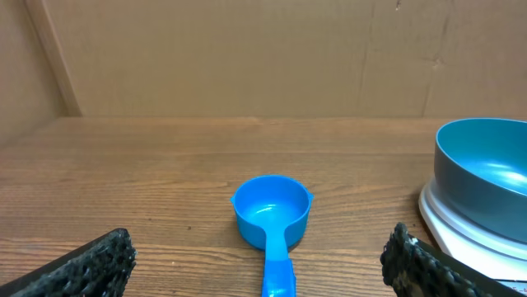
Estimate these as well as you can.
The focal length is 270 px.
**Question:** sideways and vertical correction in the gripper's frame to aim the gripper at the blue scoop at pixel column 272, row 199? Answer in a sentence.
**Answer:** The sideways and vertical offset from the gripper's axis to the blue scoop at pixel column 272, row 199 is 0.4 inches right and 5.4 inches down.

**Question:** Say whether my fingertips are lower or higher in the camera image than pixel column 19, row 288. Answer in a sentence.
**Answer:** The fingertips are higher in the camera image.

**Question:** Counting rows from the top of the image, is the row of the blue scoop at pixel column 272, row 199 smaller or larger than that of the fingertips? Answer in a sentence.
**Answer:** The row number is smaller for the blue scoop at pixel column 272, row 199.

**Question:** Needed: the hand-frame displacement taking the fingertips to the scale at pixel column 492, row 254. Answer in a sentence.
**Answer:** Getting the fingertips onto the scale at pixel column 492, row 254 requires moving 8.8 inches right, 5.2 inches down and 4.6 inches forward.

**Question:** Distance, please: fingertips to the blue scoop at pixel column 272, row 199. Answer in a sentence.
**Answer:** The gap between the jaw tips and the blue scoop at pixel column 272, row 199 is about 10.0 inches.

